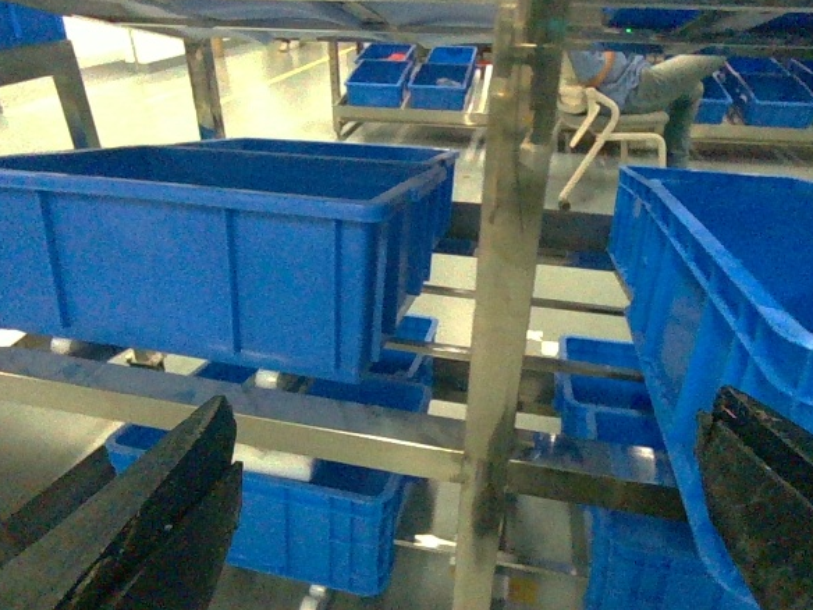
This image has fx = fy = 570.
Let me know the depth of the crate at (741, 311). Answer in centimetres. Round it. Number only. -> 33
For the crate at (741, 311), what's the left/right correction for the gripper? Answer in centimetres. Round it. Number only. Count left as positive. -> -18
